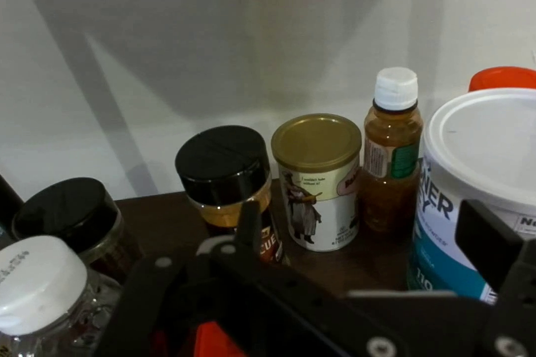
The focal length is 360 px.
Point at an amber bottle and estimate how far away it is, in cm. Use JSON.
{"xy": [391, 158], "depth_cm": 27.8}
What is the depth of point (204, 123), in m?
0.483
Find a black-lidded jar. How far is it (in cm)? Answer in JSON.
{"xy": [225, 166], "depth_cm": 20.9}
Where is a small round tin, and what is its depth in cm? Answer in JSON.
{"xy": [318, 184], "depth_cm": 26.9}
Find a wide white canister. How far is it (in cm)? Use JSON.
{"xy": [520, 163], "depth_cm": 18.0}
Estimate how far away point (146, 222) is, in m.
0.379
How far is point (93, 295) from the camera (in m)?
0.180
